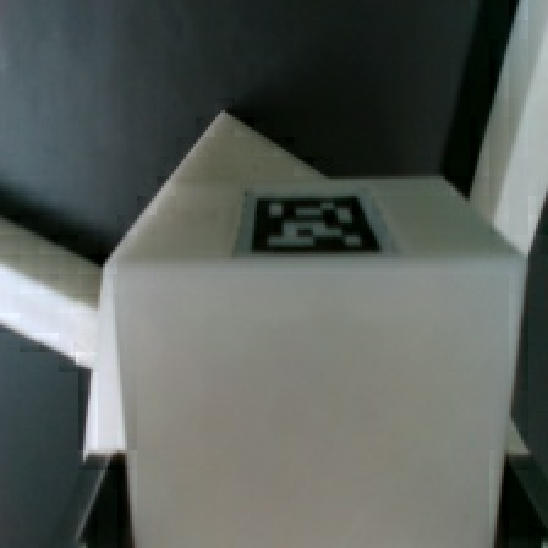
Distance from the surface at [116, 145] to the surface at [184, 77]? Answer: 4.7 cm
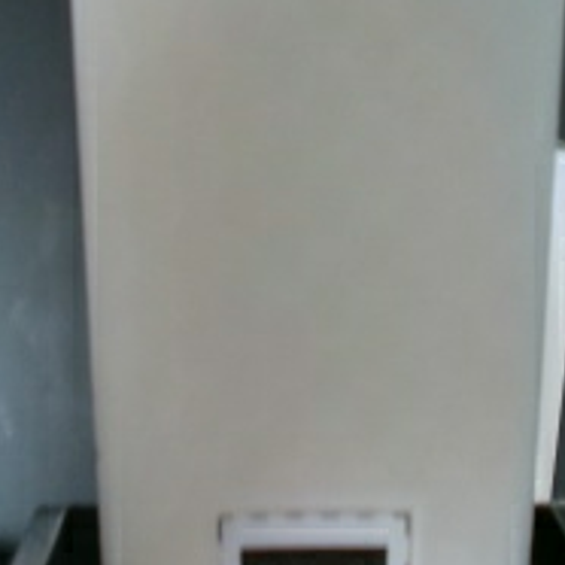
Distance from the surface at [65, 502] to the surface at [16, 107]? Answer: 12.5 cm
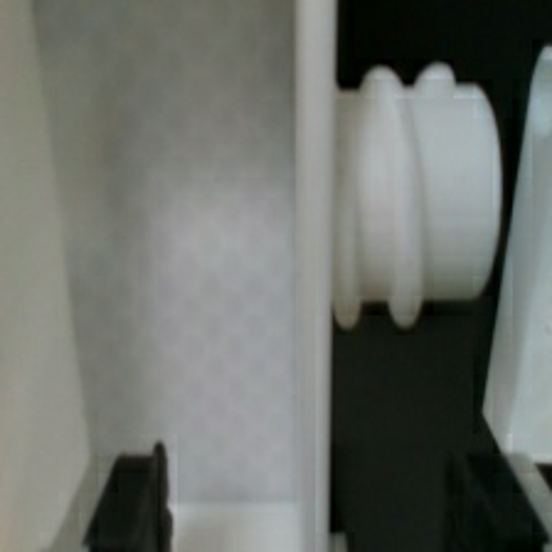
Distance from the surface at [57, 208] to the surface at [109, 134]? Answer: 1.7 cm
